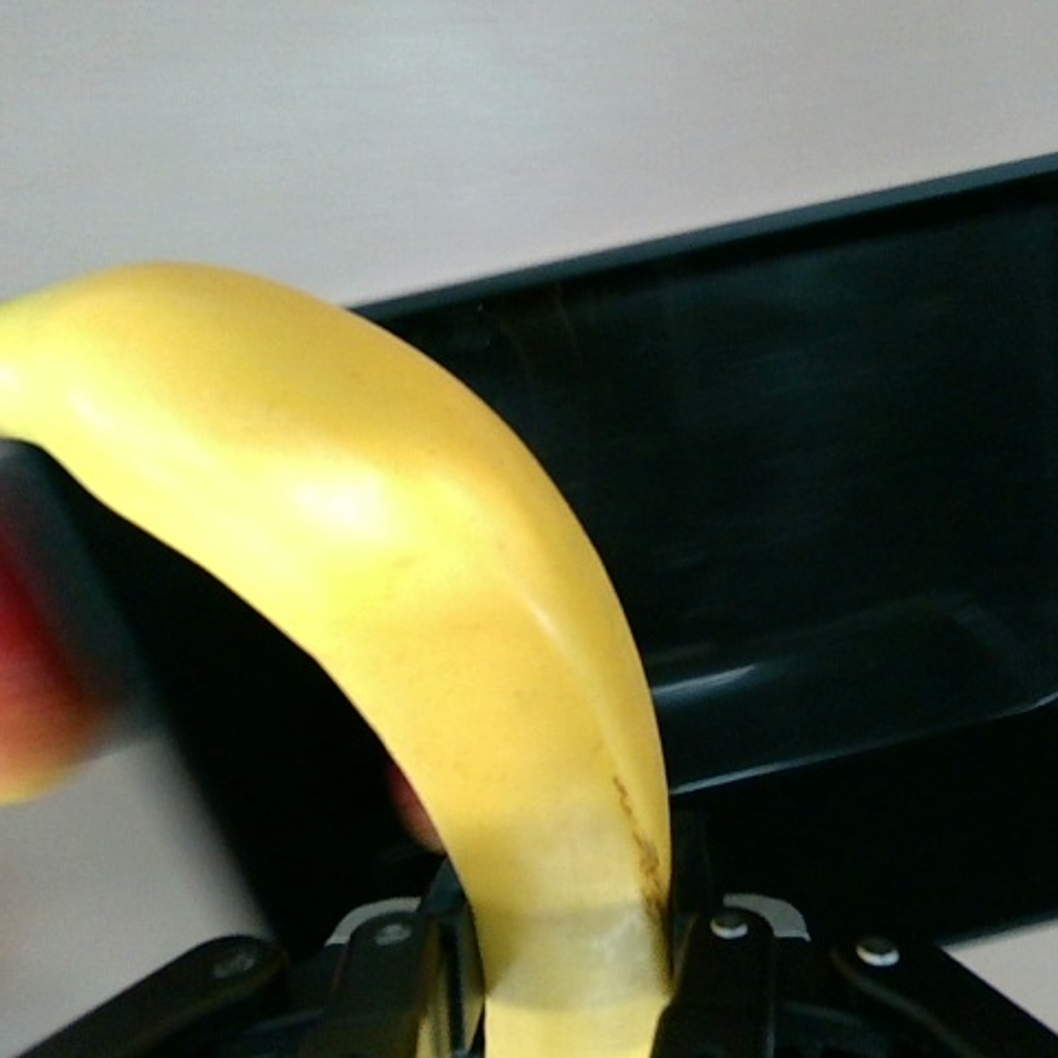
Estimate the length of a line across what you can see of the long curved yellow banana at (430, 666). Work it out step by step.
Physical span: about 11.6 cm
Edge pixels: (82, 279), (663, 924)
Span in pixels = sqrt((663 - 82)^2 + (924 - 279)^2) = 868 px
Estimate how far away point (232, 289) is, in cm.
10.6
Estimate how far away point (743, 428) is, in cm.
31.4
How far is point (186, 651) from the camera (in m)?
0.25
